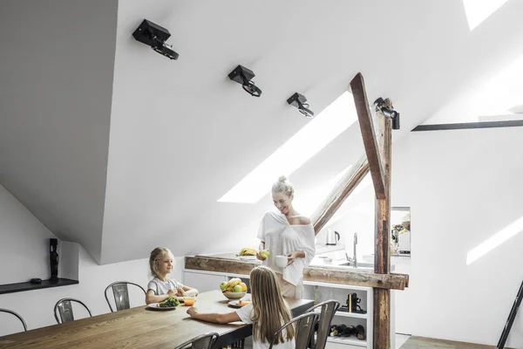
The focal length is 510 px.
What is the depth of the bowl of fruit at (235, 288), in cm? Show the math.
Opposite edges: (219, 288), (247, 288)
Real size ~ 19.1 cm
Size in pixels = 247 - 219 = 28 px
Distance = focal length * real size / size in pixels = 510 * 19.1 / 28 = 347.9 cm
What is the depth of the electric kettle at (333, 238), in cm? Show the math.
Opposite edges: (331, 229), (331, 245)
Real size ~ 23.2 cm
Size in pixels = 245 - 229 = 16 px
Distance = focal length * real size / size in pixels = 510 * 23.2 / 16 = 739.5 cm
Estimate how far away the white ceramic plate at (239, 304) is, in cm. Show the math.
Opposite edges: (228, 304), (250, 303)
Real size ~ 15.2 cm
Size in pixels = sqrt((250 - 228)**2 + (304 - 303)**2) = 22 px
Distance = focal length * real size / size in pixels = 510 * 15.2 / 22 = 352.4 cm
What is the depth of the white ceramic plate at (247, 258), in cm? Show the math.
Opposite edges: (237, 258), (256, 258)
Real size ~ 19.8 cm
Size in pixels = 256 - 237 = 19 px
Distance = focal length * real size / size in pixels = 510 * 19.8 / 19 = 531.5 cm
